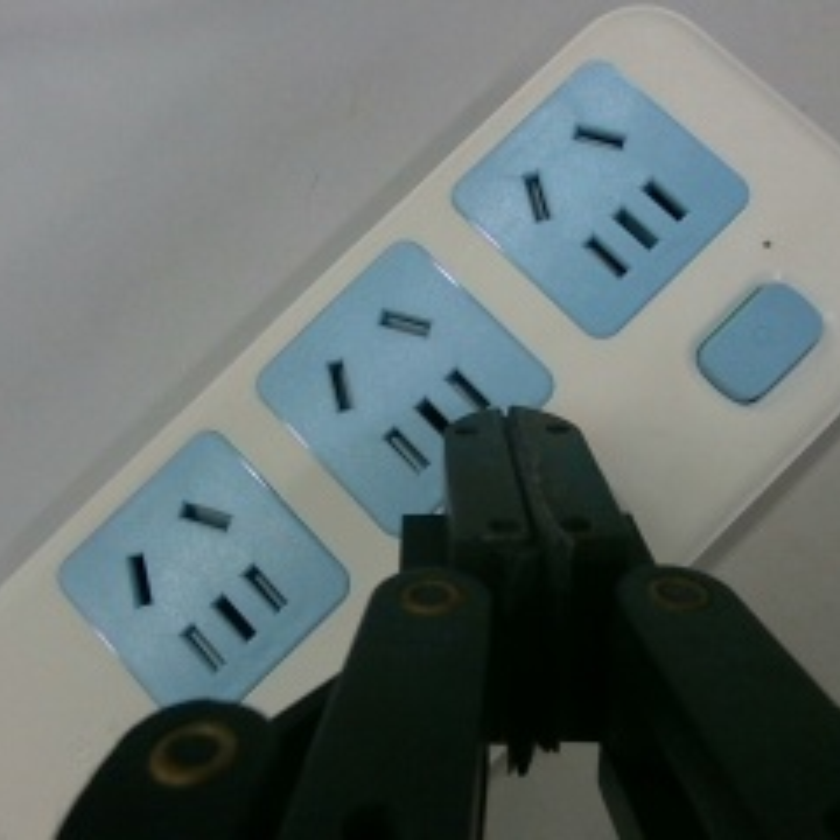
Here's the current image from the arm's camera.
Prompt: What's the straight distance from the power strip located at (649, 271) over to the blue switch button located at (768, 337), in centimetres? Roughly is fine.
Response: My estimate is 2 cm.

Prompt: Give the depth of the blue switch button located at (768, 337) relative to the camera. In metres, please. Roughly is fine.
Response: About 0.11 m.

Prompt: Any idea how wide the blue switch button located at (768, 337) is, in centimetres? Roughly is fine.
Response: Something like 1 cm.

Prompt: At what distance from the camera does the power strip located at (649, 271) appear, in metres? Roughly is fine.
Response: Its depth is about 0.12 m.

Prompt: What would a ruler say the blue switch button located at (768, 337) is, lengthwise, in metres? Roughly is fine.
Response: It's about 0.02 m long.

